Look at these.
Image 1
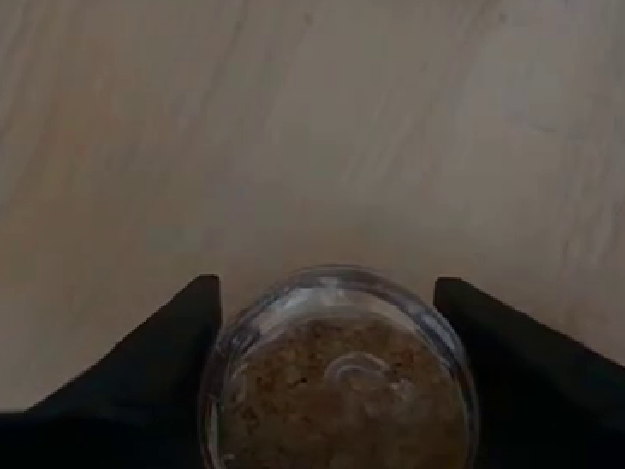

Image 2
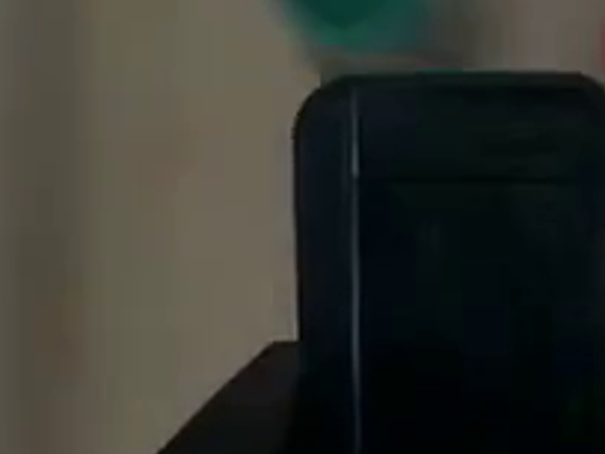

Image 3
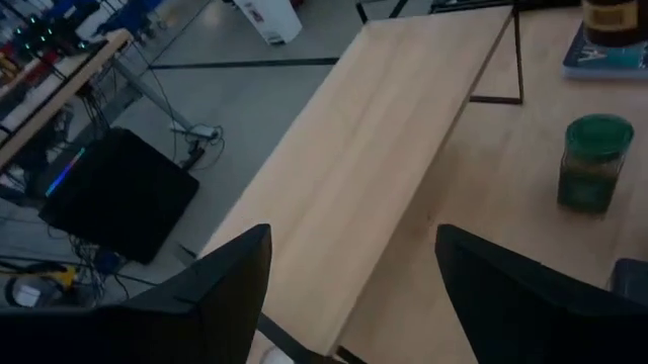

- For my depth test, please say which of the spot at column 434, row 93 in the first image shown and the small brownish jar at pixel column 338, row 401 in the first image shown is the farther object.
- The spot at column 434, row 93 in the first image shown.
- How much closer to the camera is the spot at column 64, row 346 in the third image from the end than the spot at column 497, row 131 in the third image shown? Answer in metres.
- 0.305m.
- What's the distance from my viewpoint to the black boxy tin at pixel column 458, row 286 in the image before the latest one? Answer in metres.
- 0.081m.
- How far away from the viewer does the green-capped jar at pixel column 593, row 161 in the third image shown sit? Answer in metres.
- 0.274m.
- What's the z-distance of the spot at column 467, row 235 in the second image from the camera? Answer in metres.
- 0.080m.
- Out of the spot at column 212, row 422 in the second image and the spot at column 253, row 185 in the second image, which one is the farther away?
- The spot at column 253, row 185 in the second image.
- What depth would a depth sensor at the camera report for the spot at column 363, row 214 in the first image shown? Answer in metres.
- 0.136m.
